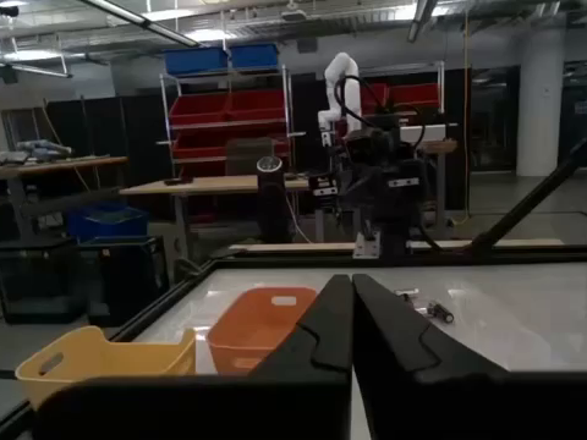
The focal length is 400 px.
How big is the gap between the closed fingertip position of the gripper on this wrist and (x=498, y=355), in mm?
416

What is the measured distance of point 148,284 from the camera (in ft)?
8.442

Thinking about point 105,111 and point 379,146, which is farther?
point 105,111

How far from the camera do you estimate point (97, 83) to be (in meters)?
4.553

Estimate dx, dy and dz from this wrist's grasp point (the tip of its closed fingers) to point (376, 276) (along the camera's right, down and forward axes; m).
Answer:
(0.133, 0.083, 0.598)

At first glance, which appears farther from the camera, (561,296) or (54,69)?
(54,69)

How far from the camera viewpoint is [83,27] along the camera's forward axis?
4200 mm

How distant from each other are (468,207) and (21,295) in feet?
11.952

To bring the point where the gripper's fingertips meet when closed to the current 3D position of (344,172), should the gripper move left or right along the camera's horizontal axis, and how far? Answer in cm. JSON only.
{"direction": "right", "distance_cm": 6.1}

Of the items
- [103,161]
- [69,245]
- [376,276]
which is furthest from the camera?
[103,161]

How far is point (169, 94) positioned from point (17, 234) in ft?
6.379

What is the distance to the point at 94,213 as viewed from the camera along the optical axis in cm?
358.7

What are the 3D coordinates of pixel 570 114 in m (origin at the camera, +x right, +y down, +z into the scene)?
(3.146, -1.201, 4.279)

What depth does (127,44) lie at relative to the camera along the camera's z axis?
4.464 metres

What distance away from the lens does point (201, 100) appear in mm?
3932

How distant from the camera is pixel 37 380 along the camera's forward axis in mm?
365

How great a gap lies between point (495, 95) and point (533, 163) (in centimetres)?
88.1

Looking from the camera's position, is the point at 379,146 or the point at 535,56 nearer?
the point at 379,146

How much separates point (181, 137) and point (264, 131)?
2.717ft

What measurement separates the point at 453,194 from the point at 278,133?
6.011 ft

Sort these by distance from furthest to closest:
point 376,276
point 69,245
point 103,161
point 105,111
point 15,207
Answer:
point 105,111 → point 103,161 → point 15,207 → point 69,245 → point 376,276

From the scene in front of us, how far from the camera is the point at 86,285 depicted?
8.833ft

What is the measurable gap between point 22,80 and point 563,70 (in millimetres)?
6076

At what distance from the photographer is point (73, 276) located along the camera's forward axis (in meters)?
2.709

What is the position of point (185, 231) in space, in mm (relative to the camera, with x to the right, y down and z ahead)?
(-960, 106, 3608)

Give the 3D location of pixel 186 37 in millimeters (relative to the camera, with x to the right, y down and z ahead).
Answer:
(-1086, -1867, 4121)

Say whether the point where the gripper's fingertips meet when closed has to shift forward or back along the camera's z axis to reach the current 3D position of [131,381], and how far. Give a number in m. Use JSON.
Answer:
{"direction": "back", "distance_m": 0.072}
